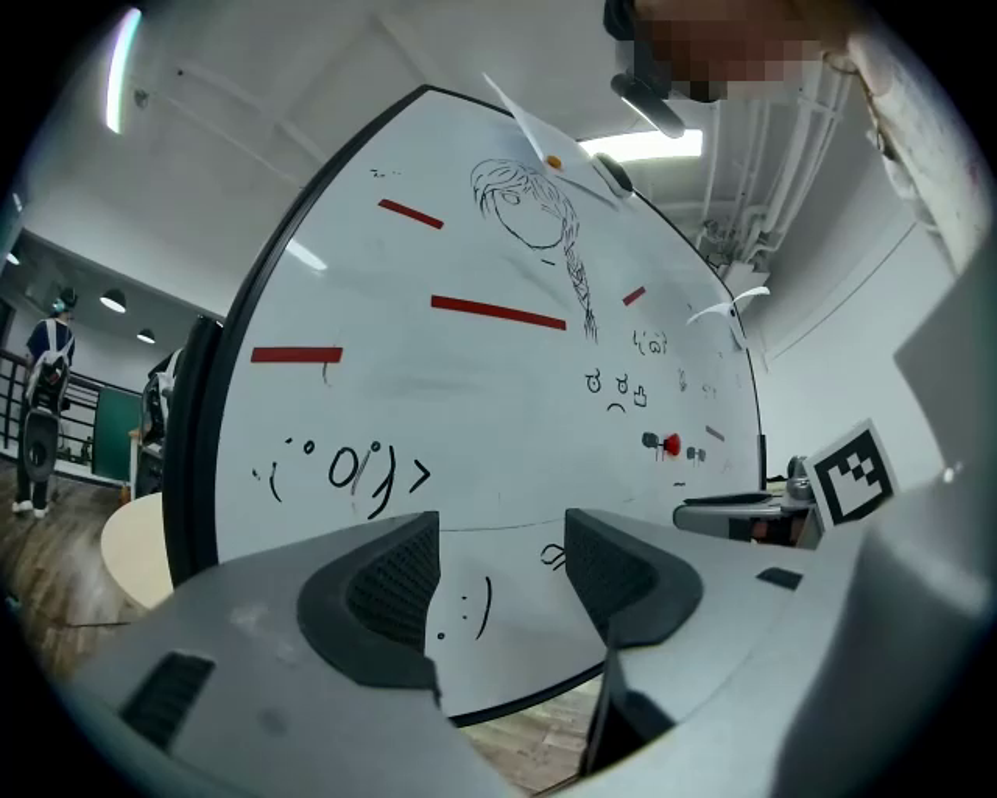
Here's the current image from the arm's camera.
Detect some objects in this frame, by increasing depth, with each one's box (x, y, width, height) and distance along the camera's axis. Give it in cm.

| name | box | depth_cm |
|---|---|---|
| whiteboard | [215, 90, 545, 627] | 17.8 |
| red round magnet | [664, 433, 17, 24] | 25.9 |

